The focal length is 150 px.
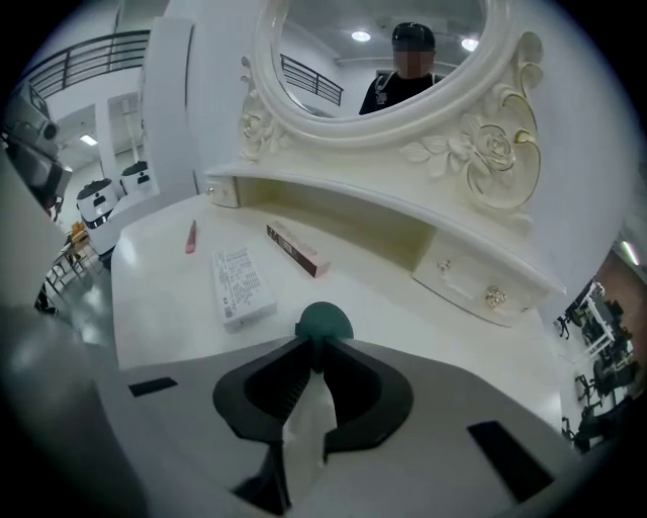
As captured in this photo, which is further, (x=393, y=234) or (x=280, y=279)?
(x=393, y=234)

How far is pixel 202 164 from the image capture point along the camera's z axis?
646 mm

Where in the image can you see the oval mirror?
(325,61)

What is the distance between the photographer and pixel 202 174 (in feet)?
2.28

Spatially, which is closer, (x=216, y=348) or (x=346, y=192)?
(x=216, y=348)

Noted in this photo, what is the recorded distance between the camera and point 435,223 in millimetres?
129

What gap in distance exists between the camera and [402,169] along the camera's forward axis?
0.21 metres

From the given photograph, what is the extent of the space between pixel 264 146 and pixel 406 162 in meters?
0.35

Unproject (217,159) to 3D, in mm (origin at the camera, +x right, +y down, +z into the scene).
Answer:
(-473, -457, 545)

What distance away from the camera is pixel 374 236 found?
0.870 ft

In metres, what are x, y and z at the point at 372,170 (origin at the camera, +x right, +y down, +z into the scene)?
(0.088, -0.154, 0.236)

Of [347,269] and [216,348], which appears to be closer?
[216,348]

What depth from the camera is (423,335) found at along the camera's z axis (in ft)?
0.41

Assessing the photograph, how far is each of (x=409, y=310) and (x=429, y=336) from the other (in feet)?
0.11

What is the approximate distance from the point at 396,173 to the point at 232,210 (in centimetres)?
35.3

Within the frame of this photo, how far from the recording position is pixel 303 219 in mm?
302

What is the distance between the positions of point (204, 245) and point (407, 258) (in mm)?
325

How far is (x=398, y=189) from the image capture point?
0.735 ft
